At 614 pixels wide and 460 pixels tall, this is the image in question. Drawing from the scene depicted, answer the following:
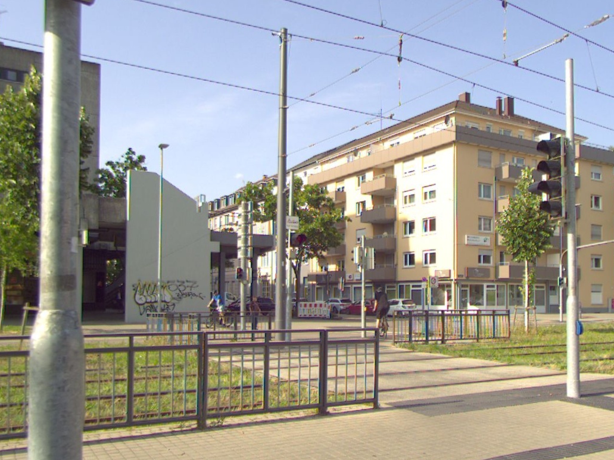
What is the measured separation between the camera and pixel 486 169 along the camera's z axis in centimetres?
5145

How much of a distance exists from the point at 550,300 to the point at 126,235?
1572 inches

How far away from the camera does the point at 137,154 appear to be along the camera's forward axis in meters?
42.2

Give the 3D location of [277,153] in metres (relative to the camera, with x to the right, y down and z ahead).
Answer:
(-0.94, -2.36, 19.41)

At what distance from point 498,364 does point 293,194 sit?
32.0m

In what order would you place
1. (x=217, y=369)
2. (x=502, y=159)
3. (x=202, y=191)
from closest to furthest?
(x=217, y=369) → (x=202, y=191) → (x=502, y=159)

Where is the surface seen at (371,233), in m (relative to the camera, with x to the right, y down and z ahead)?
(6.53, 0.36, 59.27)

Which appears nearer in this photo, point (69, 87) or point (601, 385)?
point (69, 87)

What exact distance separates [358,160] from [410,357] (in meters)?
49.2

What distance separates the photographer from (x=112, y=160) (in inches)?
1647

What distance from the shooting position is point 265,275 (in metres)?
79.8

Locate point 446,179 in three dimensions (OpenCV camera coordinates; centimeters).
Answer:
(1189, -410, 4995)

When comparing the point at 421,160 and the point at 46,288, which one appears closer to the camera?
the point at 46,288

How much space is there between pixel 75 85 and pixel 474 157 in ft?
169

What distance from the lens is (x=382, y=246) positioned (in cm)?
5838

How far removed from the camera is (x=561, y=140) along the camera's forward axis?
27.1 feet

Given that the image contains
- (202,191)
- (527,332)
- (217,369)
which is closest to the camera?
(217,369)

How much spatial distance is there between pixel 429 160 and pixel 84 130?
41466 millimetres

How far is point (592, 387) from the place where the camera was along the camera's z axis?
8349 mm

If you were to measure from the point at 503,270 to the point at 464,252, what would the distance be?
3.77 meters

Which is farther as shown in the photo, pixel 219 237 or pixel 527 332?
pixel 219 237

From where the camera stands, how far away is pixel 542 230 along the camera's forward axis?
71.0ft

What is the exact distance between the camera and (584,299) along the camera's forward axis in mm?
54789
